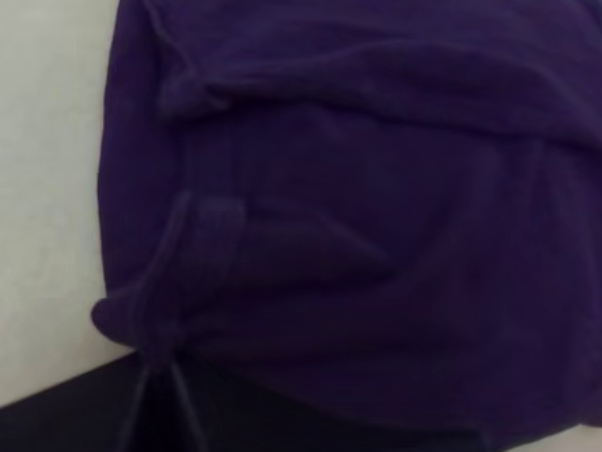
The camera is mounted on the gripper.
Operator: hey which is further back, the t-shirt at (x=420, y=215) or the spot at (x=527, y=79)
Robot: the spot at (x=527, y=79)
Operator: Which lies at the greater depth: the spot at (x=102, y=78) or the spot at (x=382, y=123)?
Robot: the spot at (x=382, y=123)
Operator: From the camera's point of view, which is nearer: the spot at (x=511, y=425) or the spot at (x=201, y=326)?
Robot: the spot at (x=201, y=326)
